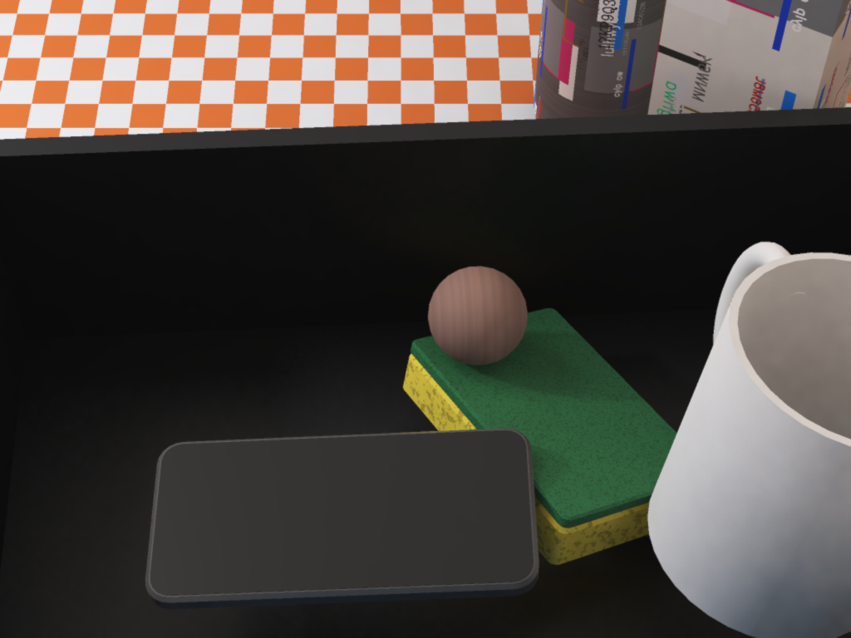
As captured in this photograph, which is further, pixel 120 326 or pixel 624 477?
pixel 120 326

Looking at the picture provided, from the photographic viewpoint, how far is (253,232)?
680 mm

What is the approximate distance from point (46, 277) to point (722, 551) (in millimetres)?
313

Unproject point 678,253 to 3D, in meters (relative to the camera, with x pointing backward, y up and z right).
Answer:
(-0.709, 0.028, 0.110)

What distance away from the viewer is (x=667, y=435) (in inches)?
25.40

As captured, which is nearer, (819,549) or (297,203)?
(819,549)

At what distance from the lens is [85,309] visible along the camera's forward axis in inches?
28.09

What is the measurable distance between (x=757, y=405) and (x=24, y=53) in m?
0.483

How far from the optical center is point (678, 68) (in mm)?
688

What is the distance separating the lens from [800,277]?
1.867 ft

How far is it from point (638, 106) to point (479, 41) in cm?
11.3

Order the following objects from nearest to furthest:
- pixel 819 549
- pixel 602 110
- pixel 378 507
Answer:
pixel 819 549 → pixel 378 507 → pixel 602 110

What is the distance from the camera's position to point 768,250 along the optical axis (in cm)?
58.8

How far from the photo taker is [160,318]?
72.2 cm

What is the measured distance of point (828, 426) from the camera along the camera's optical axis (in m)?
0.619

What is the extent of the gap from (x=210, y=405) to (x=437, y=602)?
13.7 centimetres

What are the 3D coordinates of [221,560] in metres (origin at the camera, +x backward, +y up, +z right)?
(-0.590, -0.088, -0.074)
